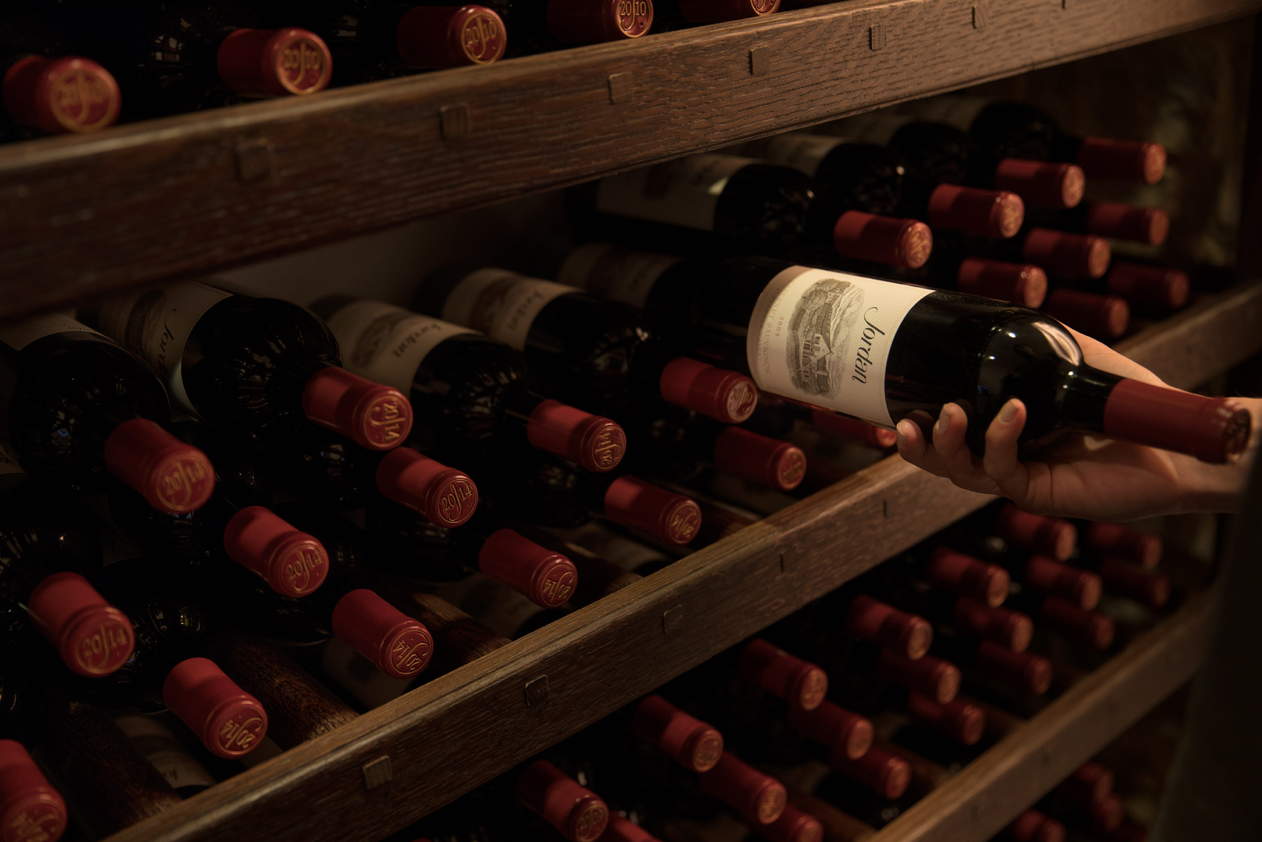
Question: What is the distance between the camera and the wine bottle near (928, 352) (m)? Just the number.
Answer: 0.70

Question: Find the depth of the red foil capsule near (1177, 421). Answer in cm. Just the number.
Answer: 62

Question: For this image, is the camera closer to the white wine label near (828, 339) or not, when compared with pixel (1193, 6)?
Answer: yes

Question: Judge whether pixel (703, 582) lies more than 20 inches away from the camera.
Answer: yes

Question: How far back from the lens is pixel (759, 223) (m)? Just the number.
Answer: 0.89

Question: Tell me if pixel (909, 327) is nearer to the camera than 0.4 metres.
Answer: no

